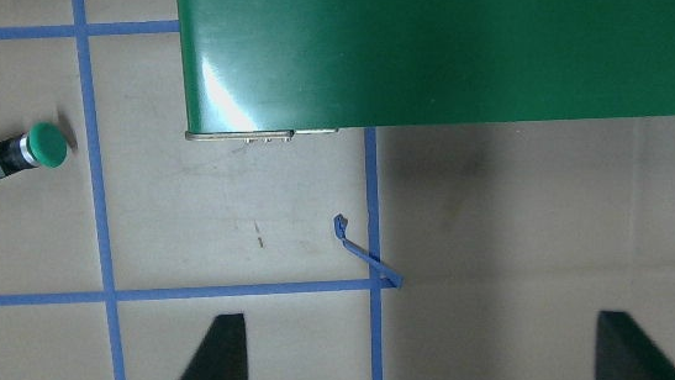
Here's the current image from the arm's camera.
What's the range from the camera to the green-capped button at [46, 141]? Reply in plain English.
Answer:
Depth: 46 centimeters.
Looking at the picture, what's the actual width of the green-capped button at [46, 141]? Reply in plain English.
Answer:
Around 4 centimeters, I'd say.
